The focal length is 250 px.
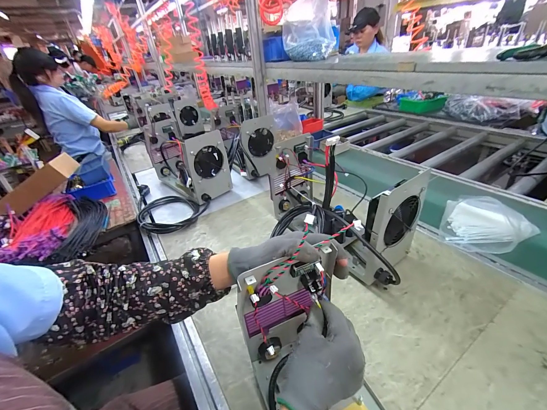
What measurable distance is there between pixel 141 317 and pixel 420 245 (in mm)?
626

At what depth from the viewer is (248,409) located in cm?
37.3

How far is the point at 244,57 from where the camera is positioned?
1375 millimetres

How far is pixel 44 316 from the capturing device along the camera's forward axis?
27.2 centimetres

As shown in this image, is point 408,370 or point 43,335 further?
point 408,370

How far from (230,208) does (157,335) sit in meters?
0.831

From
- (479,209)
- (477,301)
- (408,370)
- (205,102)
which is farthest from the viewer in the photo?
(205,102)

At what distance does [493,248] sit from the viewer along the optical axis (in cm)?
60.3

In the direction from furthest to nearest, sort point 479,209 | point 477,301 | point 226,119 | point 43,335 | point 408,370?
point 226,119 > point 479,209 > point 477,301 > point 408,370 > point 43,335

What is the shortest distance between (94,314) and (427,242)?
0.709 meters

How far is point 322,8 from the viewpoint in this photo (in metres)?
0.834

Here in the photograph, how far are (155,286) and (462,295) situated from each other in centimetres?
57.6

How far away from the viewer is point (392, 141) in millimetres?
1375

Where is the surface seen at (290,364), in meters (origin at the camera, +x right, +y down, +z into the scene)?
(0.019, 0.178, 0.275)

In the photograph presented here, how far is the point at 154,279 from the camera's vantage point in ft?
1.109

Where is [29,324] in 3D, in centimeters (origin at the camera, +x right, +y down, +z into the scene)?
(-25.9, 12.7, 26.2)

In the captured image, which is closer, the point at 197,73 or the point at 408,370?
the point at 408,370

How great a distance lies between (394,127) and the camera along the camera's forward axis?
1.652 m

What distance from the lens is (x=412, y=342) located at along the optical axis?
1.431 feet

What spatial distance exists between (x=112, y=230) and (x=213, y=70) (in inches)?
44.70

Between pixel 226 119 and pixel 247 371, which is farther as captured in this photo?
pixel 226 119

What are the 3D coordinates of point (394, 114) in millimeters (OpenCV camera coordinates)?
(845, -638, 1729)

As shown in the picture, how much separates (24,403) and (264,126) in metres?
0.875
